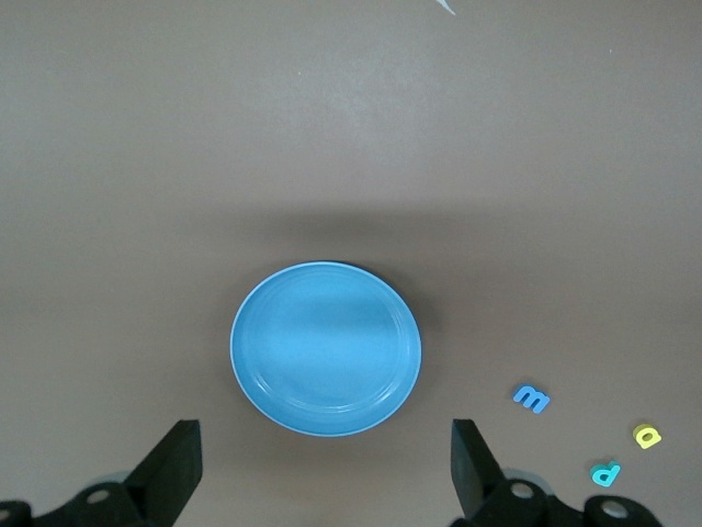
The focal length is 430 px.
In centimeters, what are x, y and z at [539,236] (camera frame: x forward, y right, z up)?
(42.7, 18.6, 3.2)

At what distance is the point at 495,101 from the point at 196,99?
281 mm

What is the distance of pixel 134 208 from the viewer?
16.92 inches

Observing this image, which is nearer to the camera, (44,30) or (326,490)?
(44,30)

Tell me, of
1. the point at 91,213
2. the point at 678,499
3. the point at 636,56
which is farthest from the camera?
the point at 678,499

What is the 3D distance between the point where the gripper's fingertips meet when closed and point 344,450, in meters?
0.366

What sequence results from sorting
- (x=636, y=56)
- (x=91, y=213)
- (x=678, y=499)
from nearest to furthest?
(x=636, y=56) < (x=91, y=213) < (x=678, y=499)

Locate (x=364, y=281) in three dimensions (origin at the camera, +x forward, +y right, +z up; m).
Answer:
(0.432, 0.010, -0.013)

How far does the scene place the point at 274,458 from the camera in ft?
1.651

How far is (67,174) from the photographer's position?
0.422 m

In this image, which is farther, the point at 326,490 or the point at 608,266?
the point at 326,490

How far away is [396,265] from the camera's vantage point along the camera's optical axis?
43.8 cm

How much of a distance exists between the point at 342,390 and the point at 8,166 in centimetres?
41.2

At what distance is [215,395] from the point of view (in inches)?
19.03

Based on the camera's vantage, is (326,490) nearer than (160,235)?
No

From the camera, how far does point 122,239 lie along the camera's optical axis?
43.9cm

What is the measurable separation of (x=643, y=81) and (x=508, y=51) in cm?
12.8

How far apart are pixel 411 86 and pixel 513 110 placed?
0.323ft

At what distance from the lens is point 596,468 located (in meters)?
0.493

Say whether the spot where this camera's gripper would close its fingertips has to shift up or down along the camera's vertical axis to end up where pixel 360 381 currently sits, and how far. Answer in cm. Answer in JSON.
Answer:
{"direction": "down", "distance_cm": 6.2}

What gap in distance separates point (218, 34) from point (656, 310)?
515 mm

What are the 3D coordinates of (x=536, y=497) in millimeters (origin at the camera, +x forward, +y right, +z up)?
(101, 44, -55)

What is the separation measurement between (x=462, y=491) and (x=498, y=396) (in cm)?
37.2

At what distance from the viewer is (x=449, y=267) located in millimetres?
437

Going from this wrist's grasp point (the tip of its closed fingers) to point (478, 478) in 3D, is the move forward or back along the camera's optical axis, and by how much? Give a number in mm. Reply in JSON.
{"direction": "back", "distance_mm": 49}

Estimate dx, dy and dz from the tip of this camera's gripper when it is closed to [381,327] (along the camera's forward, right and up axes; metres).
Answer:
(0.284, 0.039, 0.000)

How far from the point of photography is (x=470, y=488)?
12.6cm
